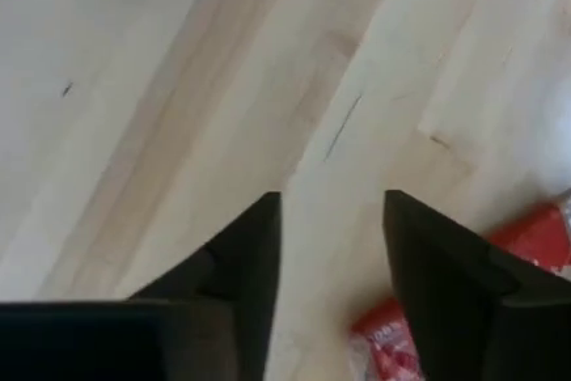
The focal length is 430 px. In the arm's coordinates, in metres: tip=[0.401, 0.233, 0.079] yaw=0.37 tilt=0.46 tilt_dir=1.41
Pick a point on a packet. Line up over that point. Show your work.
Packet: at (538, 237)
Going straight down, the gripper lands at: (278, 189)
Offset right in the image: about 0.132 m
Offset up in the image: about -0.027 m
Image right, in the arm's axes = (cos(yaw), sin(yaw)) = (cos(0.37), sin(0.37)) = (0.932, 0.362)
Image up, in the arm's axes = (-sin(yaw), cos(yaw)) = (-0.362, 0.932)
Move = offset right * image right + offset up * image up = 0.132 * (0.932, 0.362) + (-0.027) * (-0.362, 0.932) = (0.133, 0.023) m
Target = tip + move = (0.401, 0.233) + (0.133, 0.023) = (0.534, 0.256) m
Length of the move = sqrt(0.133^2 + 0.023^2) = 0.135 m
Lined up before moving (within 0.02 m)? 0.135 >= 0.02, so no
